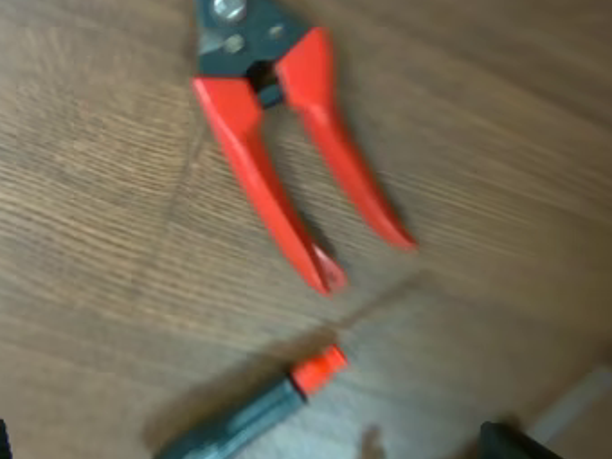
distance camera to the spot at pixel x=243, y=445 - 10 inches
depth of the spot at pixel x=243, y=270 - 10 inches
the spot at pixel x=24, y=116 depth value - 8 inches
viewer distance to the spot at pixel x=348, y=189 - 9 inches
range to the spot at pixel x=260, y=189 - 9 inches
